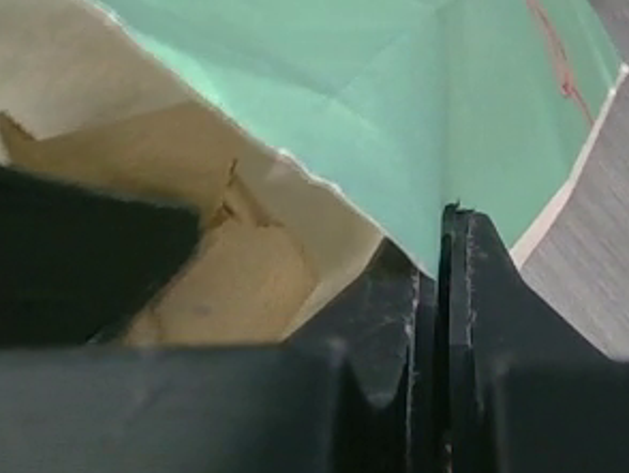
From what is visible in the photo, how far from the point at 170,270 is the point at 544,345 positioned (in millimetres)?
140

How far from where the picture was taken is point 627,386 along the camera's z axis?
0.111ft

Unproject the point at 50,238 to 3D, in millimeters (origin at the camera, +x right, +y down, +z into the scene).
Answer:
(-54, 0, 189)

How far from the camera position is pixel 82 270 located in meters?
0.194

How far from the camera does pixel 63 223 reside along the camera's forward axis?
19.1 centimetres

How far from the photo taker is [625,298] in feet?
1.394

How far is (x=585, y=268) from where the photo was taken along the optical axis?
0.426 m

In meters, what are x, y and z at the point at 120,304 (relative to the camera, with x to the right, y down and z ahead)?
(-0.042, 0.015, 0.201)

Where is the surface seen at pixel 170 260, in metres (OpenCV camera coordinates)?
(-0.034, 0.005, 0.212)

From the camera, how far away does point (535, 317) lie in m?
0.092

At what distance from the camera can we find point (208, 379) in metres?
0.037

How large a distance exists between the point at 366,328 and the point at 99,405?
56 mm

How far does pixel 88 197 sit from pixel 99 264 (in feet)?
0.049

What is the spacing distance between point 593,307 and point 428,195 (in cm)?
32.6

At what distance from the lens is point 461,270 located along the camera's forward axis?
0.109m

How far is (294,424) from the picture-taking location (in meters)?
0.038
